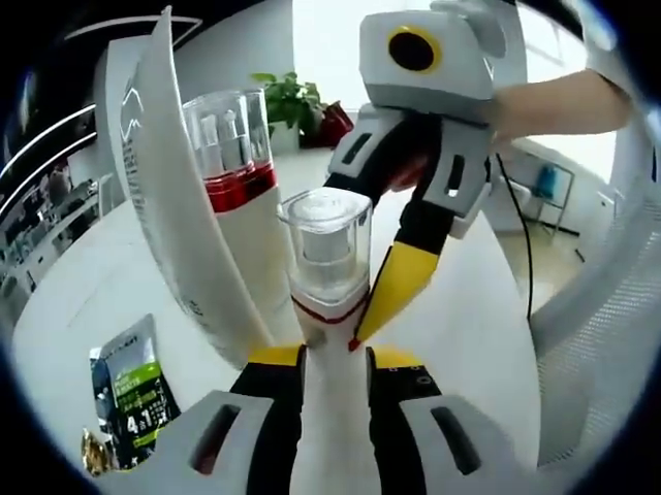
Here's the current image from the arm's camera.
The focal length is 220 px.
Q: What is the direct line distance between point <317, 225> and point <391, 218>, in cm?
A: 26.4cm
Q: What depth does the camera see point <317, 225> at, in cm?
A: 6.6cm
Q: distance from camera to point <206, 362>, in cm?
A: 13.7cm
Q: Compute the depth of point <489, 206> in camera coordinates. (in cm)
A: 112.9cm
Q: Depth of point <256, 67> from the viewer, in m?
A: 1.710m
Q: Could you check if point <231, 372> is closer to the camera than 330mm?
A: yes
